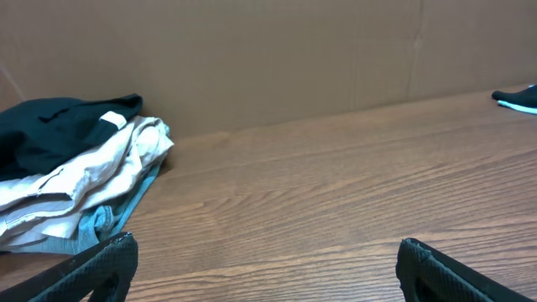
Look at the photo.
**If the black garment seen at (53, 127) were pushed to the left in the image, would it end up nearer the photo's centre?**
no

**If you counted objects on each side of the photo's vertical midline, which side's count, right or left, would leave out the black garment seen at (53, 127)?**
right

